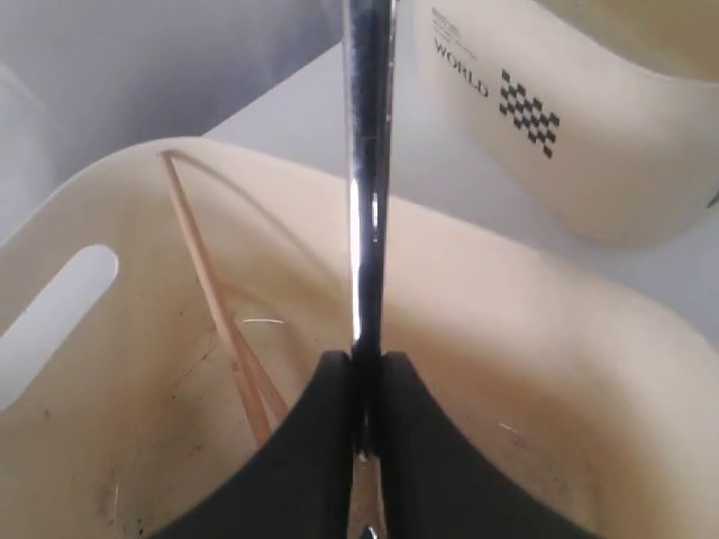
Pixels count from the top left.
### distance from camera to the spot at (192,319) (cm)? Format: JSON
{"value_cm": 30.3}

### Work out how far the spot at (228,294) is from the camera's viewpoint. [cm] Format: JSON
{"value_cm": 31.0}

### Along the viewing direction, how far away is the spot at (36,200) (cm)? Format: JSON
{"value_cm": 41.6}

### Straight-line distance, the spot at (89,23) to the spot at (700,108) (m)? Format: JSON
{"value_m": 0.354}

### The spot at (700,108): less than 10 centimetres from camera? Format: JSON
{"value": false}

